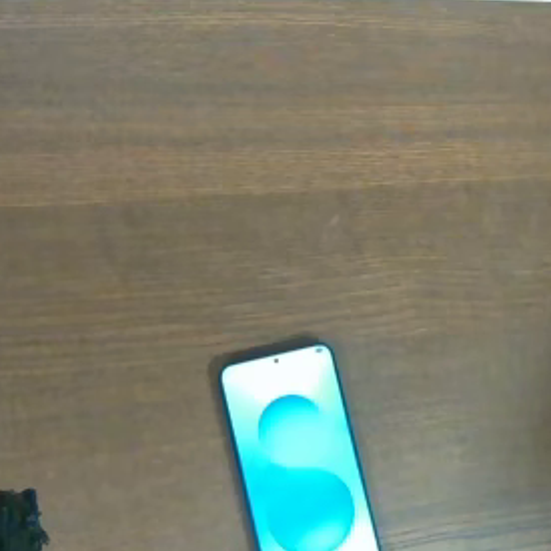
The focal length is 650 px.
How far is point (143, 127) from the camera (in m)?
0.425
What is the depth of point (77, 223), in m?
0.406
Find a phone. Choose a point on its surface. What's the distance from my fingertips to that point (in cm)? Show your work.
Where the fingertips would meet: pixel (345, 542), depth: about 9.5 cm
Phone: pixel (281, 389), depth: about 41.4 cm
Ahead = object depth - fingertip depth = 41.4 - 9.5 = 31.9 cm
Right of the fingertips: about -4.4 cm
Down from the fingertips: about 1.5 cm
Distance = sqrt(ahead^2 + right^2 + down^2) = sqrt(31.9^2 + (-4.4)^2 + 1.5^2) = 32.2 cm
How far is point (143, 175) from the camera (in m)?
0.421
